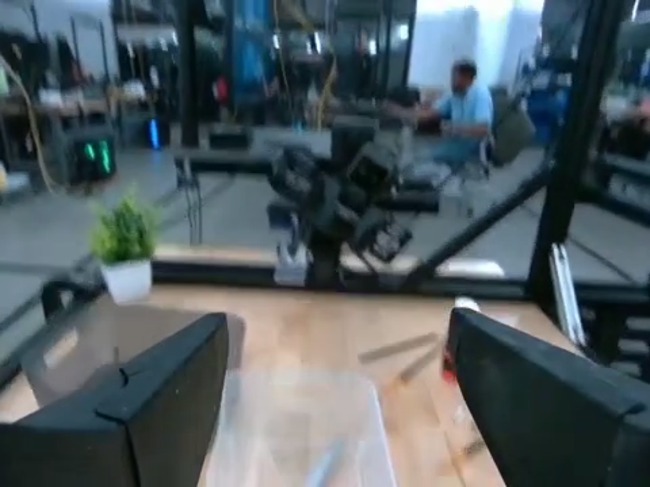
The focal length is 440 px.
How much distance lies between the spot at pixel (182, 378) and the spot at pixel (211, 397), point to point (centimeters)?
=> 1.8
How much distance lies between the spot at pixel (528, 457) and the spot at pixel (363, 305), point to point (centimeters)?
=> 63.9
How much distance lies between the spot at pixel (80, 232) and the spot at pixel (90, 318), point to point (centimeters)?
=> 322.0
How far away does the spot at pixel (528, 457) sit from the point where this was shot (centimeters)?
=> 7.8
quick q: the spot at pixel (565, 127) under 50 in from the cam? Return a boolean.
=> true
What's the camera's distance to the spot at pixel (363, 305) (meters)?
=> 0.714
